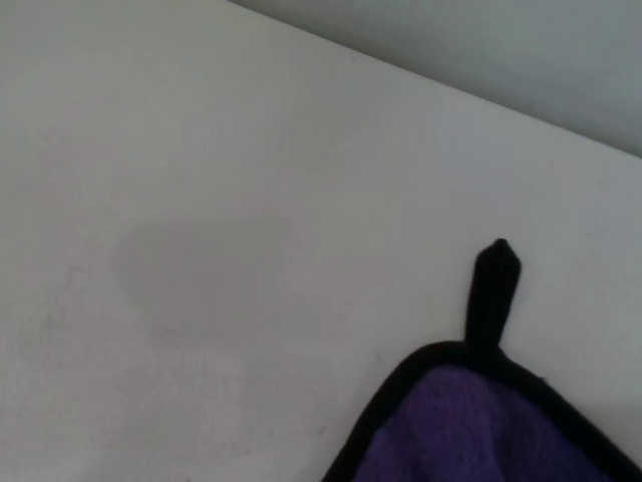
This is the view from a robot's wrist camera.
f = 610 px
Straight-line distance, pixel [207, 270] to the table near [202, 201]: 0.038 m.
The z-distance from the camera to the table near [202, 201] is 0.286 m.
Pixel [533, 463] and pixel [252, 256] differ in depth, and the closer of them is pixel [533, 463].
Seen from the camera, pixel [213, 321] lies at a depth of 0.255 m.
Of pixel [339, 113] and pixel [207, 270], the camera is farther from pixel [339, 113].
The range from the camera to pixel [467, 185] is 0.306 m.
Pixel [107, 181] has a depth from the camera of 0.289 m.
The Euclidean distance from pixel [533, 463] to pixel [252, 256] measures 0.142 m.
